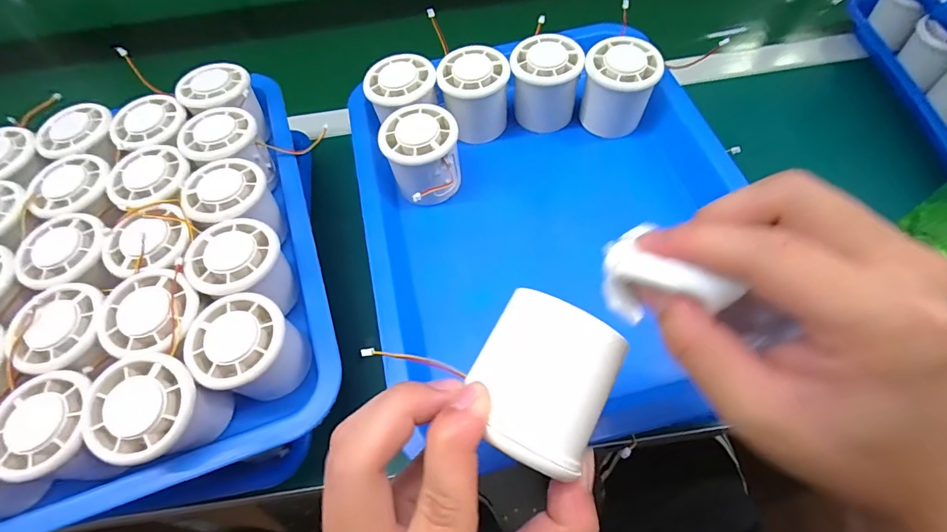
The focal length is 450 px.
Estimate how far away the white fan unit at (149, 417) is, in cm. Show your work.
Edges: (86, 409), (234, 409)
Physical size: about 8.6 cm
Apparent size = 234 - 86 = 148 px
Distance from the camera = focal length * physical size / apparent size = 450 * 8.6 / 148 = 26.1 cm
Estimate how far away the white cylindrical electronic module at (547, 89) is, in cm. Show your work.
Edges: (547, 33), (547, 133)
Physical size: about 8.2 cm
Apparent size = 133 - 33 = 100 px
Distance from the camera = focal length * physical size / apparent size = 450 * 8.2 / 100 = 36.9 cm
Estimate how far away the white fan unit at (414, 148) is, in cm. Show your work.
Edges: (420, 104), (421, 205)
Physical size: about 7.7 cm
Apparent size = sqrt((421 - 420)^2 + (205 - 104)^2) = 101 px
Distance from the camera = focal length * physical size / apparent size = 450 * 7.7 / 101 = 34.3 cm
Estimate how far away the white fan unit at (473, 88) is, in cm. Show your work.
Edges: (473, 45), (473, 144)
Physical size: about 8.2 cm
Apparent size = 144 - 45 = 99 px
Distance from the camera = focal length * physical size / apparent size = 450 * 8.2 / 99 = 37.3 cm
